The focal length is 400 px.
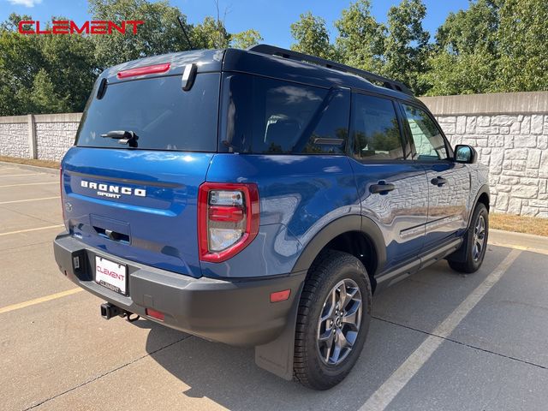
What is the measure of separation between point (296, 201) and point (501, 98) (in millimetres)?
6603

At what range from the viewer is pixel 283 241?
208 cm

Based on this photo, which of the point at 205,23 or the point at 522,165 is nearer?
the point at 522,165

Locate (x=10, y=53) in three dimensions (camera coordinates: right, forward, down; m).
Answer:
(-21.38, 32.72, -12.34)

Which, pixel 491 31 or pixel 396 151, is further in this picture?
pixel 491 31

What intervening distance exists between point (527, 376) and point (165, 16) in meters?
33.3

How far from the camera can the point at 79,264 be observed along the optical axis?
261cm

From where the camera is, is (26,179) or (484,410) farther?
(26,179)

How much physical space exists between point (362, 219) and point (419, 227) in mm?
1029

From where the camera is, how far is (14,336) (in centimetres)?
311

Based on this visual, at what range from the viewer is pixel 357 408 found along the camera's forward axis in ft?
7.70

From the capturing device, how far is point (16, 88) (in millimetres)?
33344

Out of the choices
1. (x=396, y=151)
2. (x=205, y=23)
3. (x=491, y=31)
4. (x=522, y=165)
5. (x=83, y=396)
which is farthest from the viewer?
(x=205, y=23)

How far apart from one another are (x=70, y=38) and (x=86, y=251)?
3777 centimetres

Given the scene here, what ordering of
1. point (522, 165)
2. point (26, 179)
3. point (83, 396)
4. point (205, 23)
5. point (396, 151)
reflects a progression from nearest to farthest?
point (83, 396) < point (396, 151) < point (522, 165) < point (26, 179) < point (205, 23)

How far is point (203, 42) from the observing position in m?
35.0

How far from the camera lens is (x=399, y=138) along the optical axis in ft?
10.8

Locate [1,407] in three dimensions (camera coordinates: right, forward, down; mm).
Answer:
(-1557, 2301, 1151)

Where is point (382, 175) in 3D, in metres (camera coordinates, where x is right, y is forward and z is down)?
(0.76, 2.84, -0.21)

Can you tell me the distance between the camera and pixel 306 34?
1031 inches

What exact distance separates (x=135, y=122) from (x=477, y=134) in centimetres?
685

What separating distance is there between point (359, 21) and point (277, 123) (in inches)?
1008

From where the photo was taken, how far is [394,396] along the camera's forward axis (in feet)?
8.05
